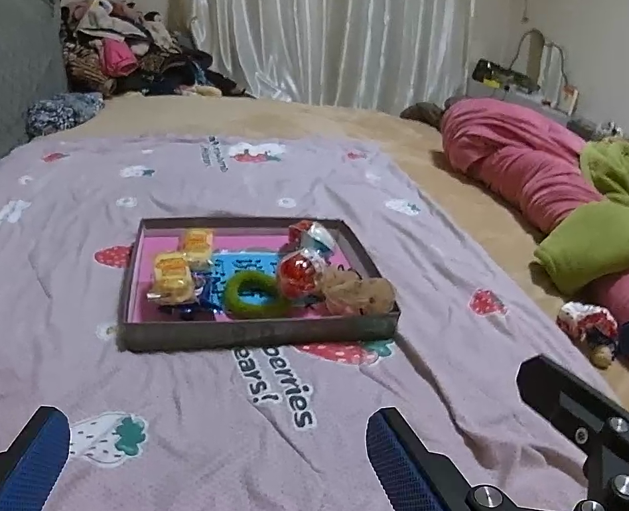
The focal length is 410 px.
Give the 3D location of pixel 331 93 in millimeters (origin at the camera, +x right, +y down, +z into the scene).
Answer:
(162, -1145, 2772)

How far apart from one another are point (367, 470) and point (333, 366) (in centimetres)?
12.8

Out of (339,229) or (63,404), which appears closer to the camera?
(63,404)

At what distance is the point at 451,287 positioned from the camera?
579 millimetres

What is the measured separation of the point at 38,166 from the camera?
0.721 meters

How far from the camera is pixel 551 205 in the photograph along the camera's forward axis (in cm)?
78.8

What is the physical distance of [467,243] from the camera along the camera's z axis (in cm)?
70.8

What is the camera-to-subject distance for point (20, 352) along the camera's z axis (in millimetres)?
326

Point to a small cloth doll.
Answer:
(587,329)

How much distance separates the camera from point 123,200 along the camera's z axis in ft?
2.089

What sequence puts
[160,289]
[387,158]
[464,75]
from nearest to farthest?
[160,289] → [387,158] → [464,75]

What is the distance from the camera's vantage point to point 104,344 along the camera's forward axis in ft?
1.217

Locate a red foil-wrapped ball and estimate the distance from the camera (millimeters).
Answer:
(298, 273), 439 millimeters

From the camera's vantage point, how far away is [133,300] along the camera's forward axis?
42.9cm

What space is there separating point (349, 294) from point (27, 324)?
14.13 inches

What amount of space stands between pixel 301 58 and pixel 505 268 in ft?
7.706

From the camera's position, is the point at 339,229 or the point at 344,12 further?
the point at 344,12

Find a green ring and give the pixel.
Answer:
(255, 297)

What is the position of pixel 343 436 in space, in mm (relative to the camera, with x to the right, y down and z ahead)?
(30, 151, 325)

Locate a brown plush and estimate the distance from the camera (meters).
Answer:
(361, 296), 0.445 meters

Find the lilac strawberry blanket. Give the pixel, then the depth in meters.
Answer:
(162, 508), 0.235 meters

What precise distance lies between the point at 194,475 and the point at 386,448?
0.741 feet

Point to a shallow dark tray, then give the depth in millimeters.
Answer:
[262,337], 420 millimeters
